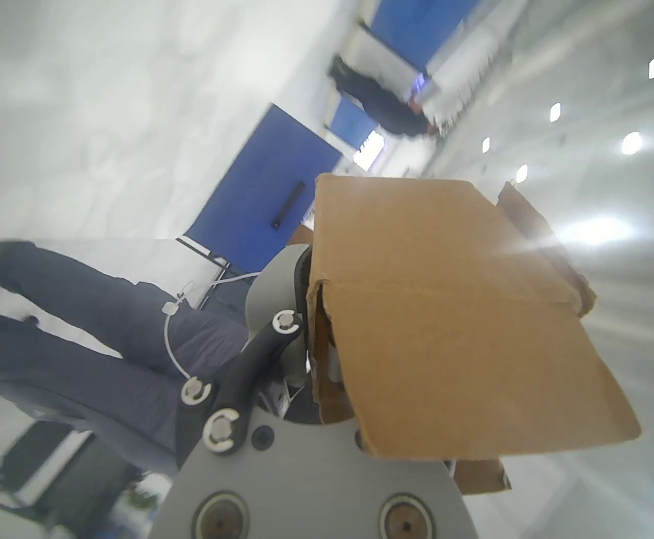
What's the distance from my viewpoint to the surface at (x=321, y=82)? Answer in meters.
Maybe 3.430 meters.
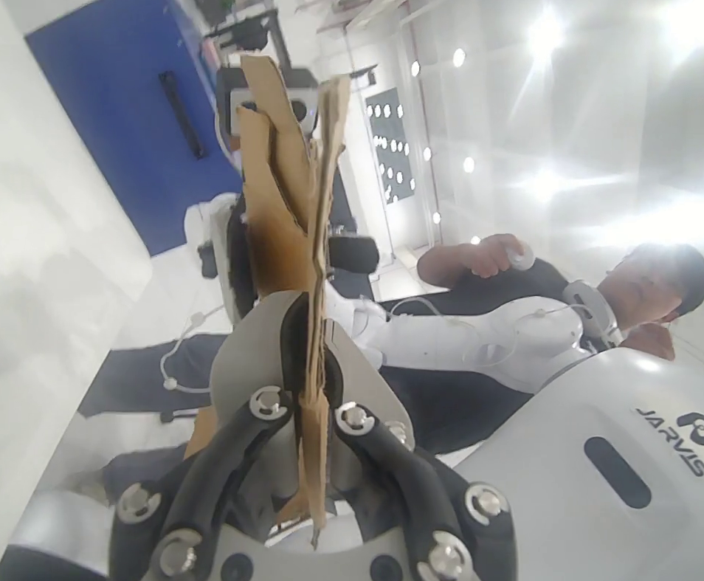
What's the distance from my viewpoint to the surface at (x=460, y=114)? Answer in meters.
Maybe 6.672 meters.
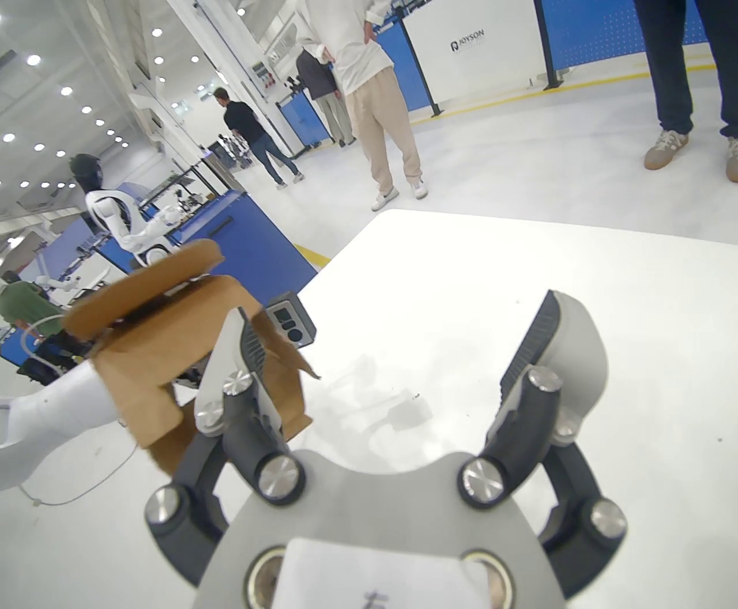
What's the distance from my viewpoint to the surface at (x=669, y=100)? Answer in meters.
Maybe 1.138 meters.
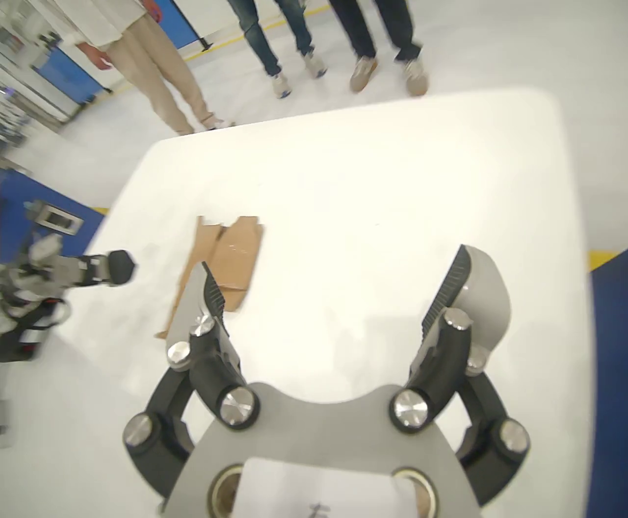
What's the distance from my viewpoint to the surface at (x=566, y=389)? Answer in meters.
Maybe 0.198 meters.
